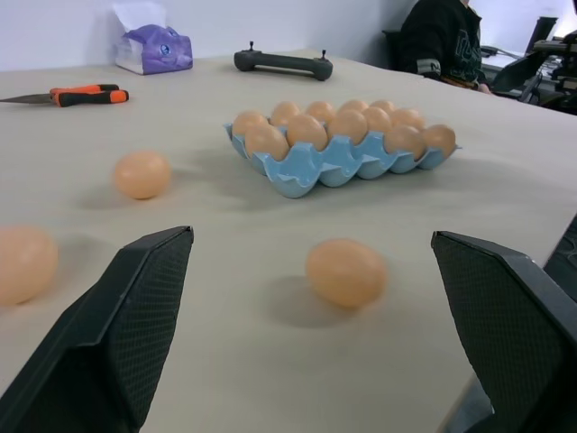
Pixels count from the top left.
the spot at pixel (135, 279) depth value: 6.7 cm
the spot at pixel (352, 320) or the spot at pixel (329, 137) nearer camera: the spot at pixel (352, 320)
distance from camera to the spot at pixel (280, 167): 32.9 cm
greater camera distance (the spot at pixel (116, 310), the spot at pixel (197, 177)): the spot at pixel (197, 177)
lens-to-spot at pixel (480, 306) distance: 7.8 cm
line length the spot at pixel (135, 279) to the spot at pixel (480, 306): 7.3 cm
